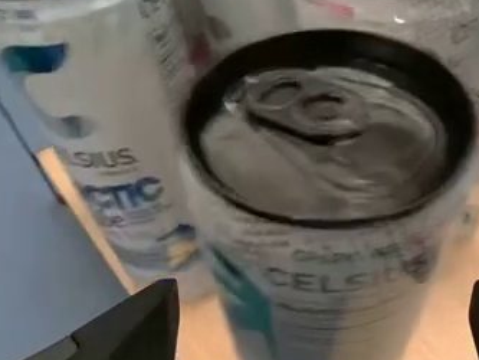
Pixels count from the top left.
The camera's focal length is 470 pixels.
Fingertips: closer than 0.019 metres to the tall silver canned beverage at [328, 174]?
No
